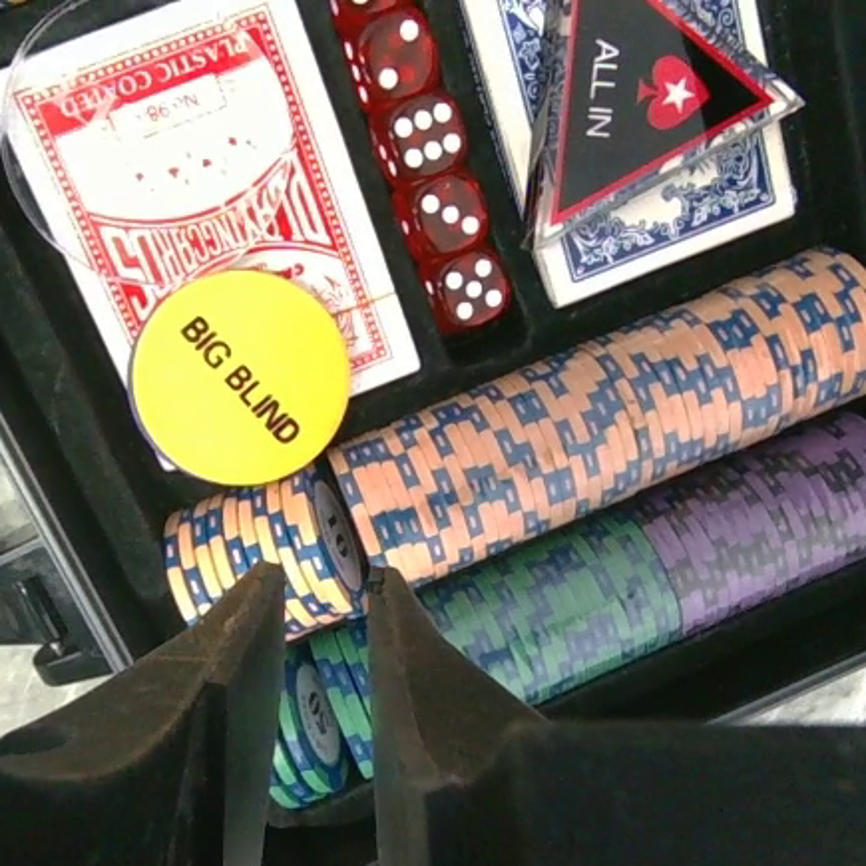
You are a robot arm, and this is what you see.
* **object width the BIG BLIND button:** 48mm
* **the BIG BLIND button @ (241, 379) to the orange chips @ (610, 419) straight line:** 84mm
